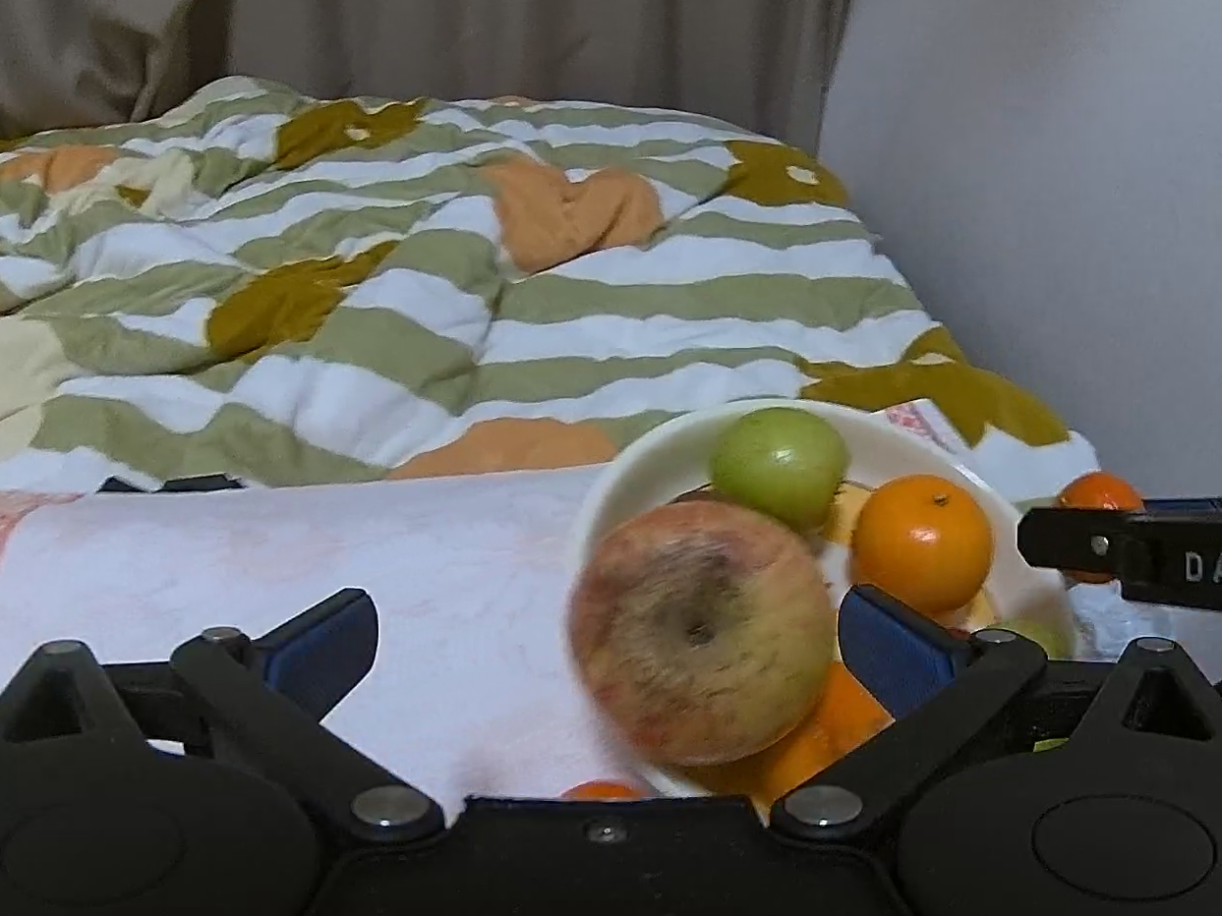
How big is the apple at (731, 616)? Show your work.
Physical size: about 6.6 cm
Endpoints: (587, 689), (820, 572)
Apparent size = sqrt((820 - 587)^2 + (689 - 572)^2) = 261 px
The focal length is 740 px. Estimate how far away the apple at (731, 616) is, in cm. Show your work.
Depth = focal length * physical size / apparent size = 740 * 6.6 / 261 = 18.7 cm
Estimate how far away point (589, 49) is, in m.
1.22
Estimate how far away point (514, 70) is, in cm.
120.9
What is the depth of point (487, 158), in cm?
88.6
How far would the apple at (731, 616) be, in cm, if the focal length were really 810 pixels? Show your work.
Depth = focal length * physical size / apparent size = 810 * 6.6 / 261 = 20.5 cm
